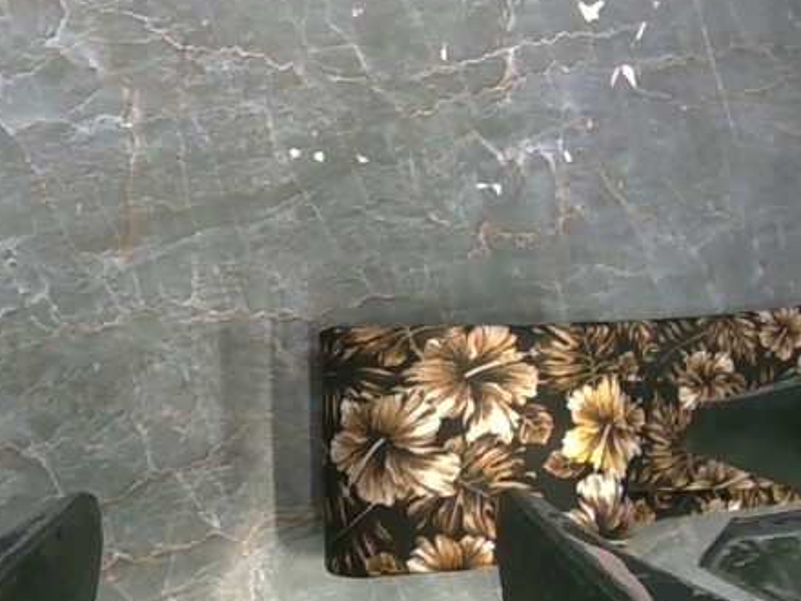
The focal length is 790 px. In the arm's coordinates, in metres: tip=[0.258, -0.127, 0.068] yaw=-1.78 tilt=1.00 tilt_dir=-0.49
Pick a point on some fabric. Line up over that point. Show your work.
Fabric: pixel (477, 410)
Where the gripper would land: (206, 498)
Error right in the picture ≈ 0.052 m
Error up in the picture ≈ 0.021 m
Picture right, in the arm's axes = (cos(yaw), sin(yaw)) = (cos(-1.78), sin(-1.78)) = (-0.208, -0.978)
Picture up, in the arm's axes = (-sin(yaw), cos(yaw)) = (0.978, -0.208)
Move = error right · picture right + error up · picture up = 0.052 · (-0.208, -0.978) + 0.021 · (0.978, -0.208) = (0.010, -0.055) m
Target = tip + move = (0.258, -0.127) + (0.010, -0.055) = (0.268, -0.182) m
Length of the move = √(0.010² + (-0.055)²) = 0.056 m
Lined up to begin with (within 0.02 m)? 0.056 ≥ 0.02, so no
